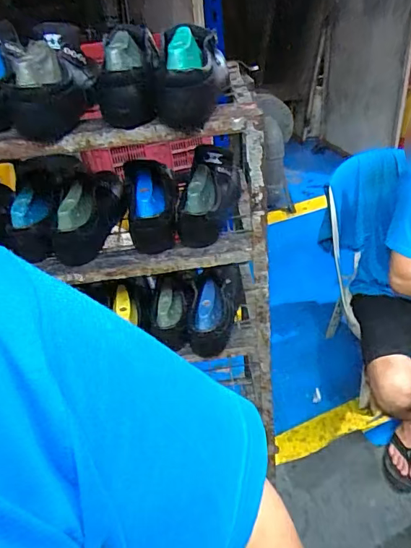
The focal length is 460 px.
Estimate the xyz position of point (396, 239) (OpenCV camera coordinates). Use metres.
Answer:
(0.503, -0.091, 1.176)

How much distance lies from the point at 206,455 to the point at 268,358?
0.67 m

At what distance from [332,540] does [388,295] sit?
0.70 m

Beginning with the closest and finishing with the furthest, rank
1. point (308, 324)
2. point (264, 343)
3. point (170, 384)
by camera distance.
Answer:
point (170, 384) → point (264, 343) → point (308, 324)

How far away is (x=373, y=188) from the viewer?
146.8 cm

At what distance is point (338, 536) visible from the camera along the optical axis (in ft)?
4.29

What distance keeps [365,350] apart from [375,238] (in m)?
0.38

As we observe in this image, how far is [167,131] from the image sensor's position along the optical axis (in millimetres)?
628

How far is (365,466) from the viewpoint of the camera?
1417mm

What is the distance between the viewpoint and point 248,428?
337 millimetres

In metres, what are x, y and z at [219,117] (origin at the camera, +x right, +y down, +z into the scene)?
(0.020, -0.219, 0.625)

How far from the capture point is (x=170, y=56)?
54.6 centimetres

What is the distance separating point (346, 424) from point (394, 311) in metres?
0.42

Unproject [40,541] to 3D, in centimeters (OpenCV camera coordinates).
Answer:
(-5.7, 9.3, 17.0)

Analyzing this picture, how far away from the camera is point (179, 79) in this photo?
570 mm

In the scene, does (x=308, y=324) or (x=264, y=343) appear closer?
(x=264, y=343)

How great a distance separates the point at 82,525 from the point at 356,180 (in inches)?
57.14

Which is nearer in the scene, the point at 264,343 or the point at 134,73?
the point at 134,73

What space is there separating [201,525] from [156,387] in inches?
3.61

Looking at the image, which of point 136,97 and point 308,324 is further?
point 308,324

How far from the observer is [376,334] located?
1451 mm

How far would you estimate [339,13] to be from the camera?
240.8 centimetres

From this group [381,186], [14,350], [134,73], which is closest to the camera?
[14,350]
